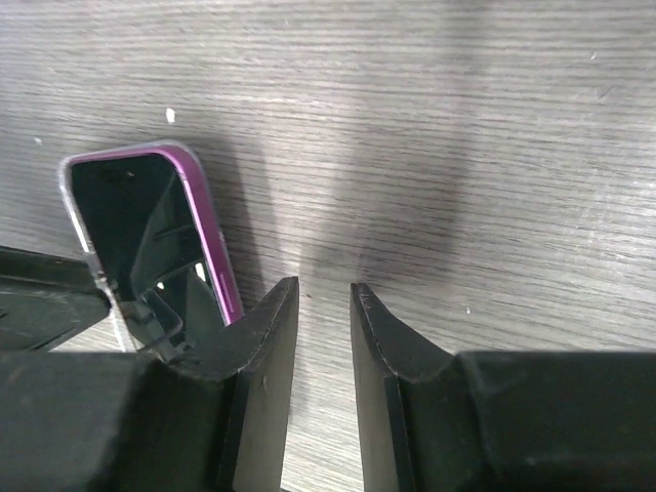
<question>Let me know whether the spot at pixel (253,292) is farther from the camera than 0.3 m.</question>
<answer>no</answer>
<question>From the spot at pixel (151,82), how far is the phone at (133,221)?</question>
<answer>0.055 m</answer>
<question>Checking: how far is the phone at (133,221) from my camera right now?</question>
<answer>0.162 m</answer>
